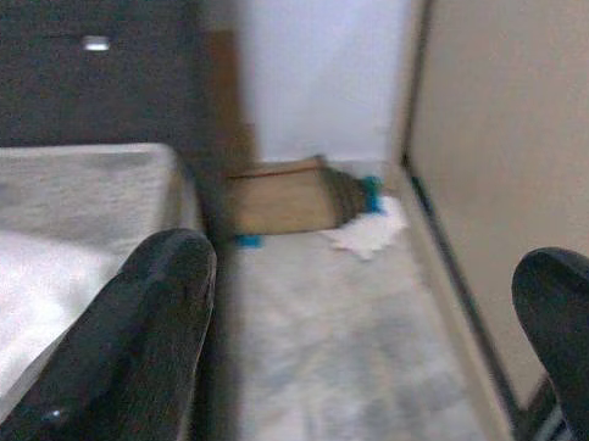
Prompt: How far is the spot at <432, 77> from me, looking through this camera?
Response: 113.8 cm

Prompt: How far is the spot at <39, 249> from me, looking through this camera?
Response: 47.2 cm

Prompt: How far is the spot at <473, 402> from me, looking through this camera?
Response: 91.2 cm

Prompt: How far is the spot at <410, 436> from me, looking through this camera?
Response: 87.7 cm

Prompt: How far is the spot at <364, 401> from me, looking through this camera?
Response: 93.1 cm

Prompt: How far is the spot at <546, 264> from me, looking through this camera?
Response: 9.2 cm

